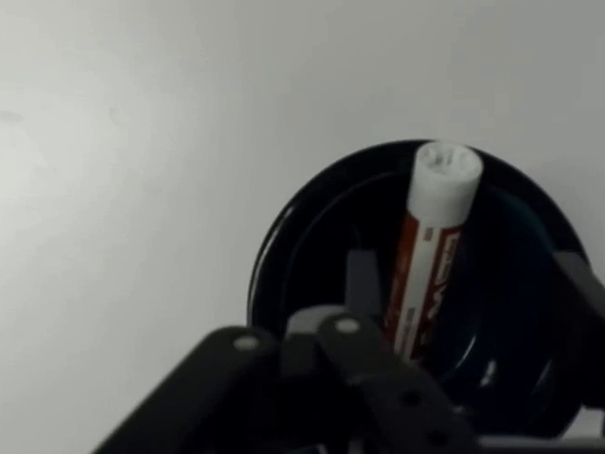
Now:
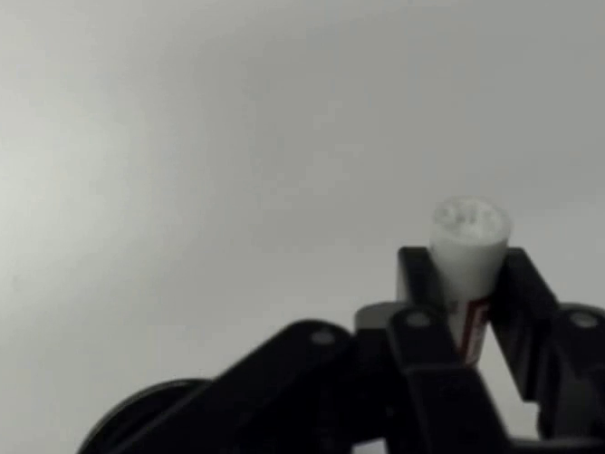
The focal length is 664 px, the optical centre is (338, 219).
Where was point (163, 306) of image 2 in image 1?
[311, 109]
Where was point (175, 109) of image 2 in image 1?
out of view
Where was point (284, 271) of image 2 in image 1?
[458, 31]
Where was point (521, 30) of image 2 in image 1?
out of view
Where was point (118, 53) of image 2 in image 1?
out of view
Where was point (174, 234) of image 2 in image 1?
[301, 10]
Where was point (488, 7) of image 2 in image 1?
out of view
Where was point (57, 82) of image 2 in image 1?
out of view
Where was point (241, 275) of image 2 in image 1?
[402, 47]
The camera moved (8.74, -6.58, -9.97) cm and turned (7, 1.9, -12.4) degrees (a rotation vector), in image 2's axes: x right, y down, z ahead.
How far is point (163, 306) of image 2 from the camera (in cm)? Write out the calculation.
Same point in image 1: (311, 109)
Lens distortion: small
Corrected for the turn = (311, 109) rotated by (-7, -1.9, 12.4) degrees = (305, 185)
Parallax in x = 305 − 163 = 142 px
Pixels from centre = 305 − 338 = -33 px
Depth = (focal length × move right − pixels from centre × move ahead) ÷ parallax = (664 × 8.74 − (-33) × (-9.97)) ÷ 142 = (5803.36 − 329.01) ÷ 142 = 5474.35 ÷ 142 = 38.6 cm
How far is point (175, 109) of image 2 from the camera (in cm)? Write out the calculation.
Same point in image 1: out of view, so can't triangulate
Depth by eye ≈ 40.6 cm
